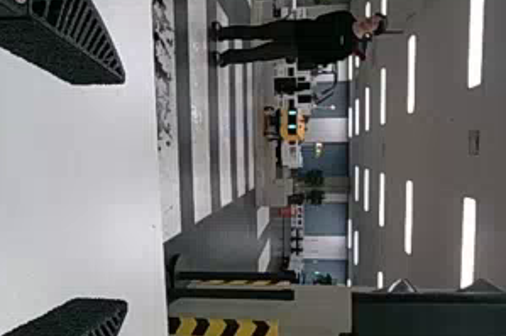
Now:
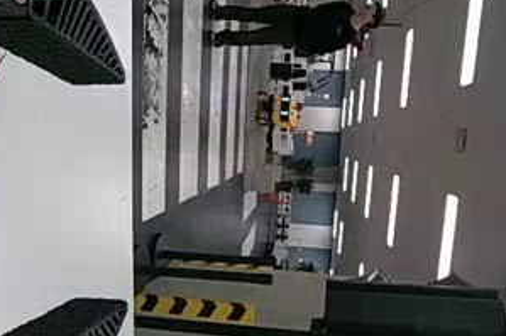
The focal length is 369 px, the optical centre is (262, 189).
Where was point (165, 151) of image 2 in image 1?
[178, 172]
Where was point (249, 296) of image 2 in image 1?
[272, 313]
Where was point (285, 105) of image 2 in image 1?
[291, 118]
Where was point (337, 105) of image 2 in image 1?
[343, 115]
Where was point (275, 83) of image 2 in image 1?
[280, 97]
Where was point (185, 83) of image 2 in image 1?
[194, 104]
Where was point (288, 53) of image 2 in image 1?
[291, 67]
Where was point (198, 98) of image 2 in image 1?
[207, 118]
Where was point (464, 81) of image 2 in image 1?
[472, 83]
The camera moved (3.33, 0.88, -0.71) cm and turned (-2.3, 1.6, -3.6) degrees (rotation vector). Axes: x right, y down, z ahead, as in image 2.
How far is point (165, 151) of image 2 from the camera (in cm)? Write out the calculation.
Same point in image 1: (178, 172)
Lens distortion: small
With the camera's turn undone = (178, 172) rotated by (2.3, -1.6, 3.6) degrees = (169, 151)
Disparity in x = 169 − 165 = 4 px, too small to triangulate
Depth ≈ 276.6 cm
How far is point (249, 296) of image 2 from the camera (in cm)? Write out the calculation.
Same point in image 1: (272, 313)
Lens distortion: small
With the camera's turn undone = (272, 313) rotated by (2.3, -1.6, 3.6) degrees = (254, 297)
Disparity in x = 254 − 249 = 5 px, too small to triangulate
Depth ≈ 245.1 cm
